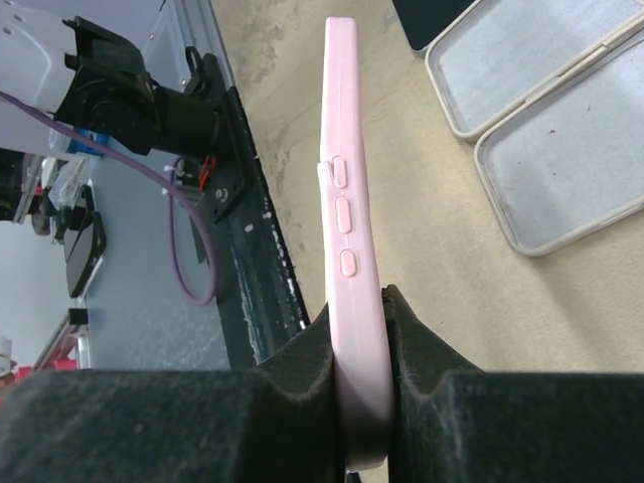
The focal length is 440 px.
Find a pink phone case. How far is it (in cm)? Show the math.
Location: (353, 291)
Endpoints: (324, 246), (373, 241)
Apparent size = sqrt((373 - 324)^2 + (246 - 241)^2) = 49 px
Actual size: about 1.2 cm
Distance from the camera = focal length * actual size / apparent size = 440 * 1.2 / 49 = 10.8 cm
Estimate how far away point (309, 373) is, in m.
0.08
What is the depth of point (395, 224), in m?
0.30
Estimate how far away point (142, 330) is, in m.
0.56
